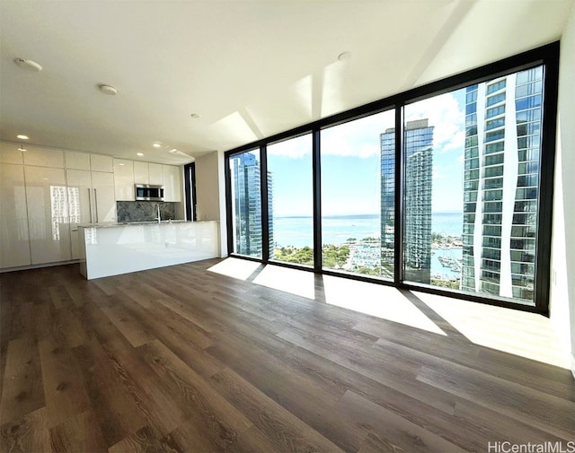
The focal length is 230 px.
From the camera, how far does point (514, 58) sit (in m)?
2.29

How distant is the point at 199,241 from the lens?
5414 millimetres

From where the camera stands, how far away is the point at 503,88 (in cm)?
243

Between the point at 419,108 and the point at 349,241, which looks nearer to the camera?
the point at 419,108

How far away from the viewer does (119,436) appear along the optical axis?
1081mm

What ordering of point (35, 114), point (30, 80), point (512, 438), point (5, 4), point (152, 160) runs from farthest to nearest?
1. point (152, 160)
2. point (35, 114)
3. point (30, 80)
4. point (5, 4)
5. point (512, 438)

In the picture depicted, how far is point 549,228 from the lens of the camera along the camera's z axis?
7.29 ft

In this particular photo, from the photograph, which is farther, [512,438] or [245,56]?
[245,56]

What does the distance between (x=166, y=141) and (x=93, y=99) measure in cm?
175

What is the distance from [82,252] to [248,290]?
3.17m

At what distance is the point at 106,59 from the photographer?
7.11 ft

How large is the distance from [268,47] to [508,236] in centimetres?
307

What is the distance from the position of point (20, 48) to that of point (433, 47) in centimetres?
364

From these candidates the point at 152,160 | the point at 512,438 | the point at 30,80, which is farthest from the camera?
the point at 152,160

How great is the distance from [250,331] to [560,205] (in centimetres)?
287

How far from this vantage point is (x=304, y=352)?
5.69 ft

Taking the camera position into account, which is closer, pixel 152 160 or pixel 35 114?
pixel 35 114

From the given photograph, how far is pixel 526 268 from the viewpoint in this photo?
7.83 feet

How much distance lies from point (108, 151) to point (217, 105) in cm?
364

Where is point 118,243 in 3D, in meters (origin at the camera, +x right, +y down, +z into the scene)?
(-3.05, 0.31, 4.18)

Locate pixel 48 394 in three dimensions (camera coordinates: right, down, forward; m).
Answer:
(-1.39, 0.98, 1.36)

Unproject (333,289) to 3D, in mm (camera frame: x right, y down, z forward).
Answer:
(628, 854, 3156)

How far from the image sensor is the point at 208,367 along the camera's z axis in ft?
5.19
